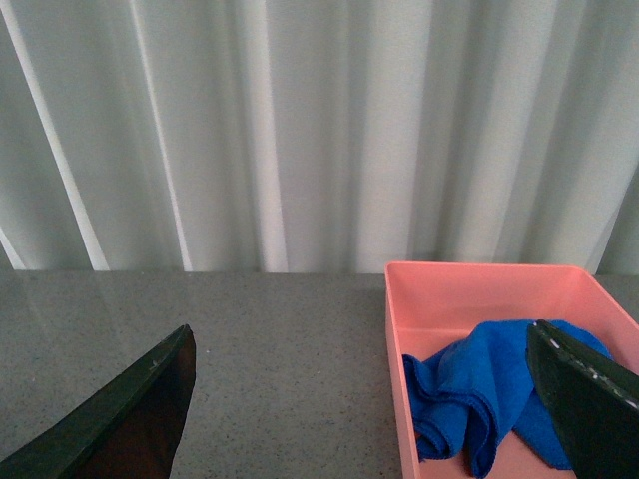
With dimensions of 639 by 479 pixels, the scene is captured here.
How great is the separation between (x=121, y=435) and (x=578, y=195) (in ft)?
2.223

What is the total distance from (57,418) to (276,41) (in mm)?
507

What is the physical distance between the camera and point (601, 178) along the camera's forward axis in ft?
1.832

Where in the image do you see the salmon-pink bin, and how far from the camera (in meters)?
(438, 289), 0.524 meters

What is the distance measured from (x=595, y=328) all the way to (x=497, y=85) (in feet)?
1.058

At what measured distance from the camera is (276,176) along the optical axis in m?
0.589

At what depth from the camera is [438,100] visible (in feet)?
1.836

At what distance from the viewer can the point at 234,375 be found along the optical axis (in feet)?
1.573

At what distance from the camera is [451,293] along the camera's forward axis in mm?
526

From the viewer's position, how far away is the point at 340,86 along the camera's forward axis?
0.550 metres

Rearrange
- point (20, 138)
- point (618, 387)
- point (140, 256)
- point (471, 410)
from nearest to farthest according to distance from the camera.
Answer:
point (618, 387)
point (471, 410)
point (20, 138)
point (140, 256)

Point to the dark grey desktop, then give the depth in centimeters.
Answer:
[269,358], 50.4 centimeters

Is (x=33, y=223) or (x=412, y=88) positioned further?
(x=33, y=223)

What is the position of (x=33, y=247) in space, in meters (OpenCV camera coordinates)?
(-0.507, 0.006, 0.696)

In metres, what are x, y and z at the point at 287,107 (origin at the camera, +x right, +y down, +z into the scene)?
(-0.045, -0.188, 0.543)

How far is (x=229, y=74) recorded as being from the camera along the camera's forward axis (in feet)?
1.854

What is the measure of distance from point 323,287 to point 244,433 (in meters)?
0.281

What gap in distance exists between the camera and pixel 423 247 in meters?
0.694

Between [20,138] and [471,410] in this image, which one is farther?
[20,138]

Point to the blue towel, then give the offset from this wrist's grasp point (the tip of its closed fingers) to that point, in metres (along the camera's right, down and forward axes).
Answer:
[474, 400], offset (0.131, 0.118, 0.253)
